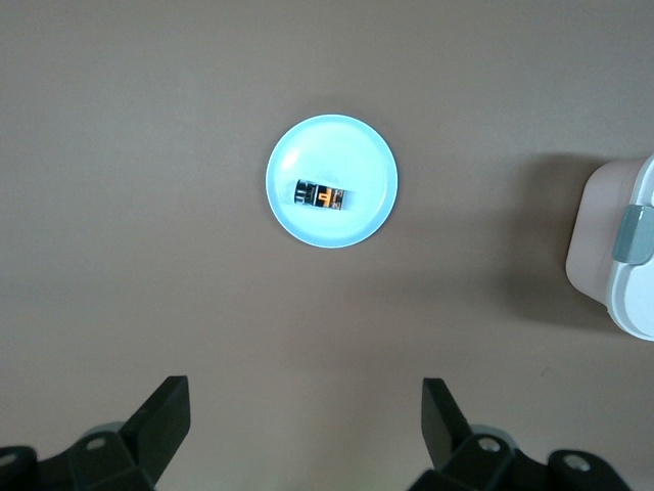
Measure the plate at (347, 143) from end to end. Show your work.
True size ≈ 18.7 cm
Edges: (332, 115), (332, 248)
Size in pixels = 248 - 115 = 133 px
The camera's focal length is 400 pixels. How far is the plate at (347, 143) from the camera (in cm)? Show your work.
Distance from the camera = focal length × true size / size in pixels = 400 × 18.7 / 133 = 56.2 cm
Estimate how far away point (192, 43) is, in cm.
54.4
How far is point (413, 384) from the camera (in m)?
0.632
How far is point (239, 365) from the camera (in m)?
0.626
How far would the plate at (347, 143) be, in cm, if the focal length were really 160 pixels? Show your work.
Distance from the camera = focal length × true size / size in pixels = 160 × 18.7 / 133 = 22.5 cm
